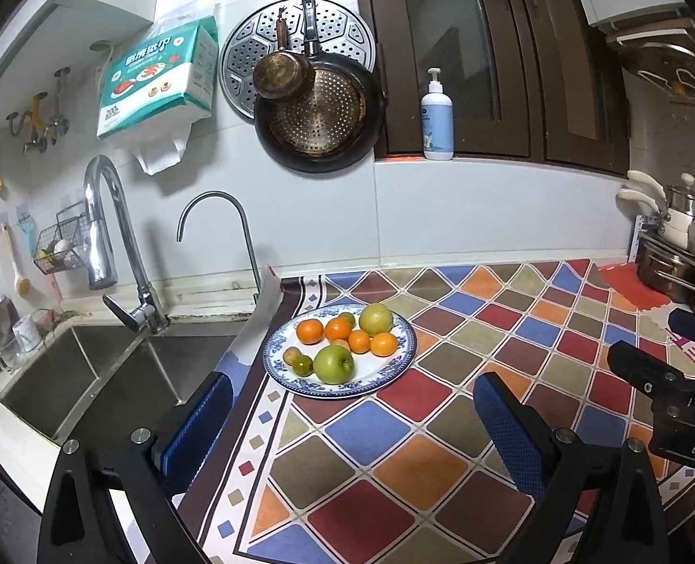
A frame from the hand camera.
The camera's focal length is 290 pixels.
- true distance the spot at (472,406) to the spot at (190,218): 614 mm.
- the spot at (371,370) z distance from camera: 370 mm.
- the spot at (516,206) vs the spot at (413,504) nearer: The spot at (413,504).
